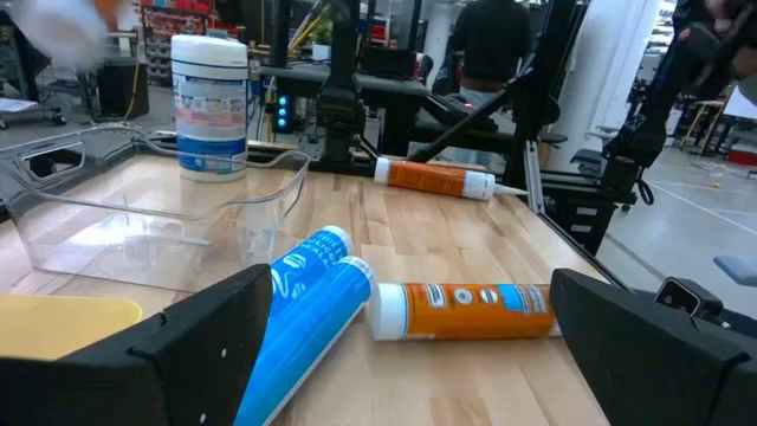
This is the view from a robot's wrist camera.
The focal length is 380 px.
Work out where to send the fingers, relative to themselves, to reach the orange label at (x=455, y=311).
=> 5.1 cm to the right, 12.8 cm down and 17.7 cm forward
